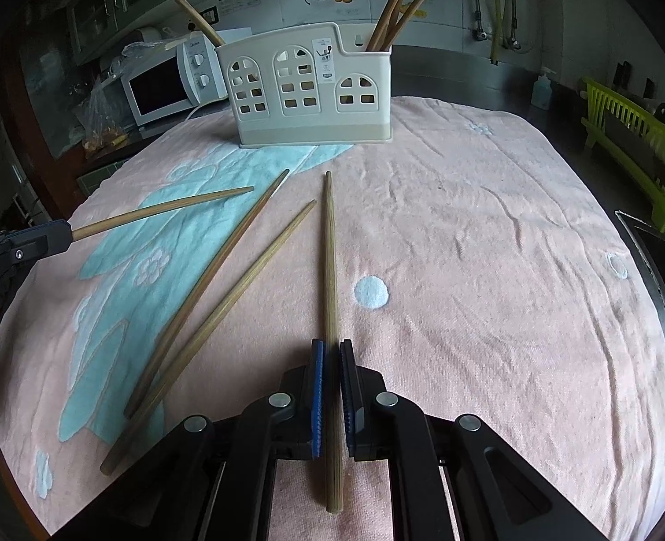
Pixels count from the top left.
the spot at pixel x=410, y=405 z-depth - 7 cm
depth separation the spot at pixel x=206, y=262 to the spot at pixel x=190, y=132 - 25 cm
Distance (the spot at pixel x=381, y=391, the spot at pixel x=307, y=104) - 28 cm
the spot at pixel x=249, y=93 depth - 26 cm
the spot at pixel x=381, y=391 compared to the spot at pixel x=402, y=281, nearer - the spot at pixel x=381, y=391
